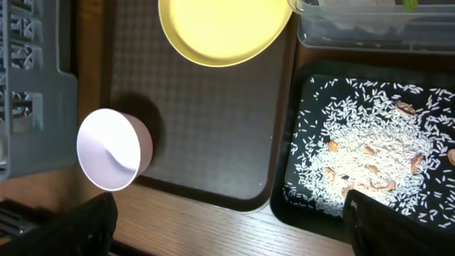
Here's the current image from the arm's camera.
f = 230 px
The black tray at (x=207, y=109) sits 0.24 m from the gripper's fingertips.
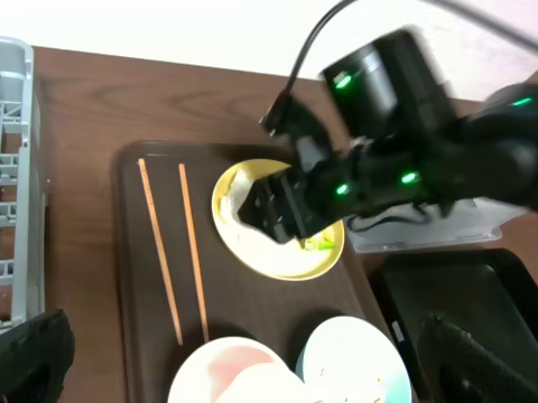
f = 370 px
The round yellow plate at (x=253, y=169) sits 0.42 m from the gripper's fingertips.
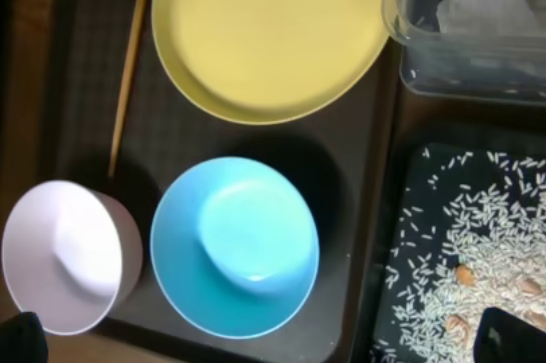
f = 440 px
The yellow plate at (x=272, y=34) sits 0.27 m from the gripper's fingertips.
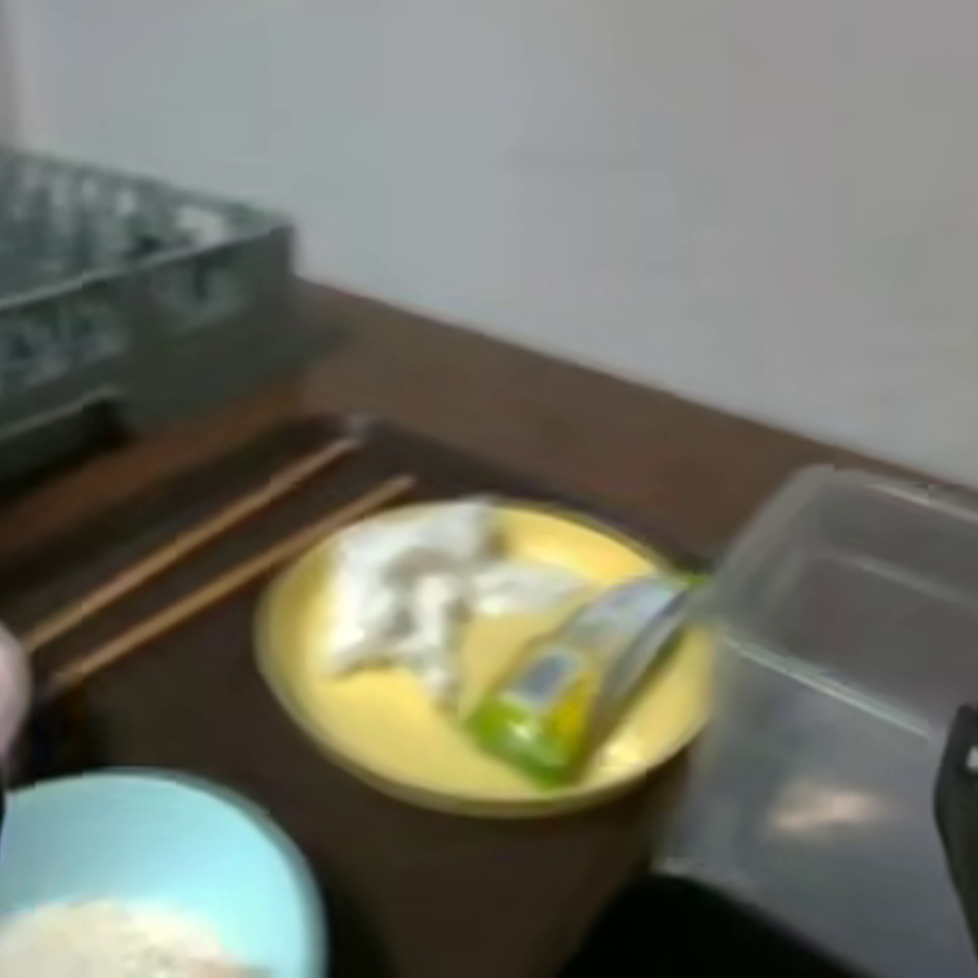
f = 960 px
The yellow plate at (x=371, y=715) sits 0.28 m from the gripper's fingertips.
